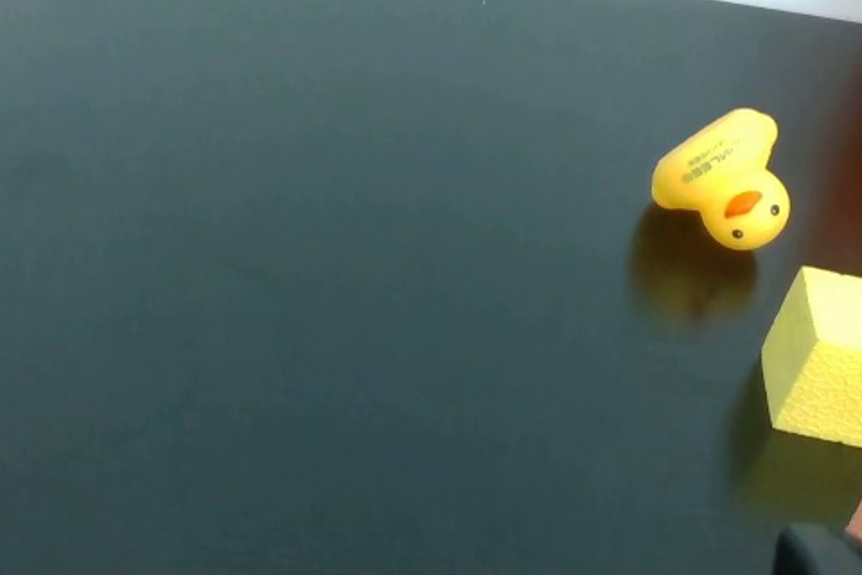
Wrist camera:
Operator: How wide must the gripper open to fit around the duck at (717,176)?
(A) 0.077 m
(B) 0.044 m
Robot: (B)
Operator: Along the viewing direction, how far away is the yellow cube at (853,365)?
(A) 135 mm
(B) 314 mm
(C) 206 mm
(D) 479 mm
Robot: (B)
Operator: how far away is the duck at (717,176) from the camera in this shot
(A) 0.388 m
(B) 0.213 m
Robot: (A)
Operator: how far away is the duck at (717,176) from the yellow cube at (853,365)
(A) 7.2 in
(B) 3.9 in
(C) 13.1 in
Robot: (B)
